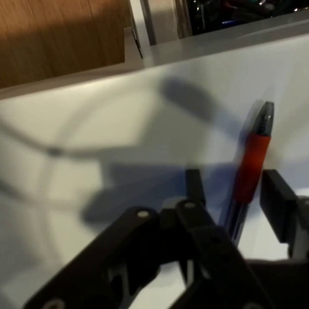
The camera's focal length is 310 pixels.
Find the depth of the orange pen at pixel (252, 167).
15.9 centimetres, roughly.
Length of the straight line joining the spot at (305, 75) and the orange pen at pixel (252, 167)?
5.2 centimetres or so.
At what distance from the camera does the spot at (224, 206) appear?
The camera is 17.8 centimetres from the spot at (224, 206).
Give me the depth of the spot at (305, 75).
It's 15.0 centimetres away.
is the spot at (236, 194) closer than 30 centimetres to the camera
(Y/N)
Y
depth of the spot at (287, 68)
Maybe 14.7 centimetres.
